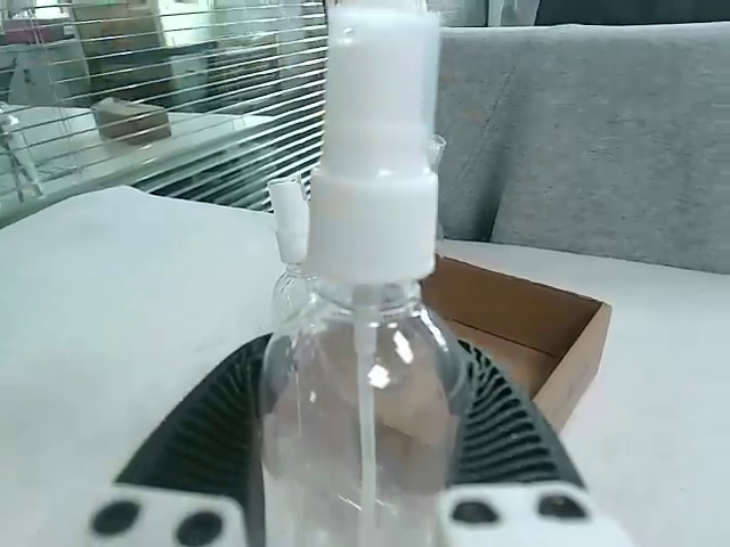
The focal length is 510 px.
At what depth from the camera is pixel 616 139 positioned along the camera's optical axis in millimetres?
451

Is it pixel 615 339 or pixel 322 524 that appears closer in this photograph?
pixel 322 524

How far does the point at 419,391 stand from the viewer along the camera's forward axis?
0.354 feet

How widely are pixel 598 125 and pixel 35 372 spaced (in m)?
0.520

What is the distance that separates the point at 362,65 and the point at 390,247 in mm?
33

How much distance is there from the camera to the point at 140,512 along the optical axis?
0.076m

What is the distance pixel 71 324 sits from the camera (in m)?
0.484

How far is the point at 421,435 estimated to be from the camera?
0.354ft

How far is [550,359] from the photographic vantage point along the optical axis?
379mm

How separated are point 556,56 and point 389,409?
1.415 ft

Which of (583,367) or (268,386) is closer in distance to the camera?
(268,386)

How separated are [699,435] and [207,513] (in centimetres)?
33.7

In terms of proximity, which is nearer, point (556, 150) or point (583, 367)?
point (583, 367)

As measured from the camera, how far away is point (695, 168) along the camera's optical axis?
1.399ft

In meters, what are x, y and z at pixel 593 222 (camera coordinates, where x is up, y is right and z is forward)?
(0.049, 0.210, 0.498)

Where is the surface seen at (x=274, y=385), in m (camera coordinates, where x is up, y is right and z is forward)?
(-0.025, -0.022, 0.113)

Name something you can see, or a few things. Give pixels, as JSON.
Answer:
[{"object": "clear bottle", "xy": [363, 400]}]

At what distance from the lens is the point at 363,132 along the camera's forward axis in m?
0.094
